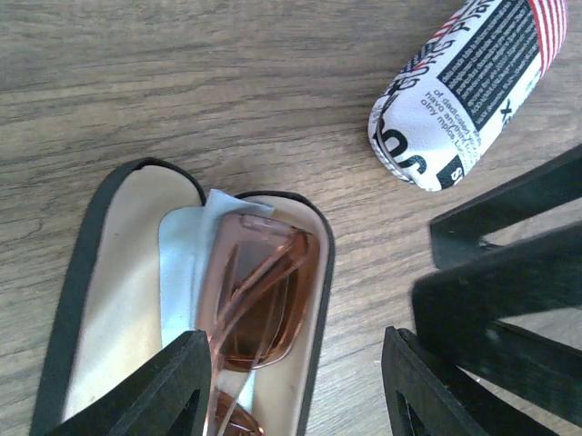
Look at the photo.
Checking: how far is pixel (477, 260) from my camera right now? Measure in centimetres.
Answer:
6
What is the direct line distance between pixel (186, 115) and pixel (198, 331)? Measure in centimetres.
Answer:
11
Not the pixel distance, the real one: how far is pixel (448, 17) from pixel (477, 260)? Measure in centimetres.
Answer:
22
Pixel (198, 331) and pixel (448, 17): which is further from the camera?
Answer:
pixel (448, 17)
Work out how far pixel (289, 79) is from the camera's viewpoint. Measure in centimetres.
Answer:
19
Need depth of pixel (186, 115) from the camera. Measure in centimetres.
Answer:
17
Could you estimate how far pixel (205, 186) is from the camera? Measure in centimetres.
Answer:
17
